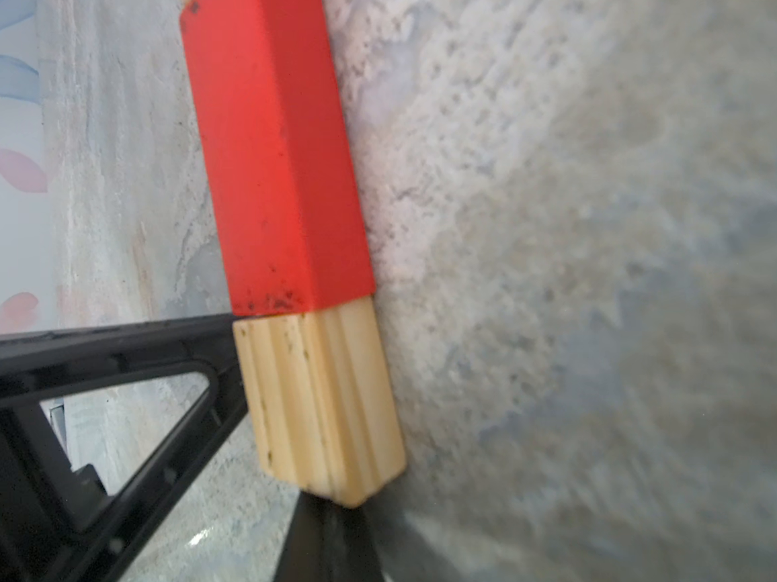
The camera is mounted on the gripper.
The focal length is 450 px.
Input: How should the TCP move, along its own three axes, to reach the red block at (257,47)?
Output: 1.3 centimetres left, 8.1 centimetres up and 1.7 centimetres forward
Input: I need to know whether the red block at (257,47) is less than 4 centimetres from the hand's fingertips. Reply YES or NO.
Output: NO
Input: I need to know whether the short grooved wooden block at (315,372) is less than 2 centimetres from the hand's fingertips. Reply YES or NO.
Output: NO
